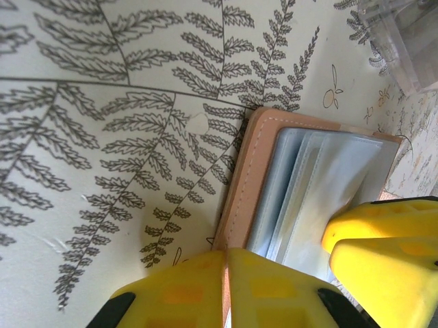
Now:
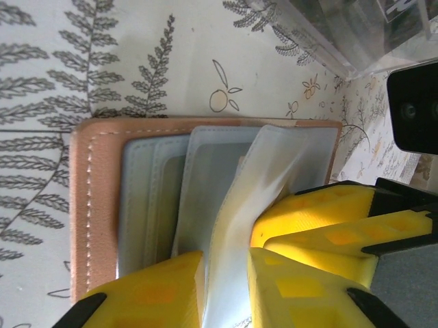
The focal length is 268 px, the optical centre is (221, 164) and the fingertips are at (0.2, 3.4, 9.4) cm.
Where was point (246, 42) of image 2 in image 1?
[353, 52]
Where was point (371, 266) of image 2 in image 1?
out of view
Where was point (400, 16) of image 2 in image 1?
out of view
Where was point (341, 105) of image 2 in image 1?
[400, 116]
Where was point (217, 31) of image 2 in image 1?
[339, 41]
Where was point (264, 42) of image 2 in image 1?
[363, 54]
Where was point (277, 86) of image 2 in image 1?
[363, 92]
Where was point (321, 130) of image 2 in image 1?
[387, 143]
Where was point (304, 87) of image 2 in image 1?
[379, 95]
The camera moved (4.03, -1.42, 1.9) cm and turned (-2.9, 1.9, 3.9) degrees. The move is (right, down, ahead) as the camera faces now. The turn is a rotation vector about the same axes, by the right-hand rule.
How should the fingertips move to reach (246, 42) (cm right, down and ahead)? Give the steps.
Same point in image 1: (353, 52)
Lens distortion: small
Without the rotation = (353, 52) rotated by (2.9, -1.9, -3.9) degrees = (337, 29)
Parallax in x = 337 − 246 = 91 px
Pixels from centre = 337 − 221 = 116 px
Depth = (focal length × move right − pixels from centre × move ahead) / parallax = (268 × 4.03 − 116 × 1.9) / 91 = (1080.04 − 220.4) / 91 = 859.64 / 91 = 9.4 cm
Right of the camera = (x − centre x) × depth / focal length = (246 − 221) × 9.4 / 268 = 0.9 cm
Down from the camera = (y − centre y) × depth / focal length = (42 − 164) × 9.4 / 268 = -4.3 cm
Offset = (right, down, depth) − fingertips = (0.9, -4.3, 9.4) − (0.2, 3.4, 9.4) = (0.7, -7.7, 0.0) cm
Would closing now pinch that exact spot? no
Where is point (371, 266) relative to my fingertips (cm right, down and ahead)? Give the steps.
Same point in image 1: out of view, so can't triangulate
Depth ≈ 8.3 cm
Right of the camera = (x − centre x) × depth / focal length = (371 − 221) × 8.3 / 268 = 4.6 cm
Down from the camera = (y − centre y) × depth / focal length = (266 − 164) × 8.3 / 268 = 3.2 cm
Offset = (right, down, depth) − fingertips = (4.6, 3.2, 8.3) − (0.2, 3.4, 9.4) = (4.4, -0.2, -1.1) cm
Would closing now pinch that exact spot? maybe
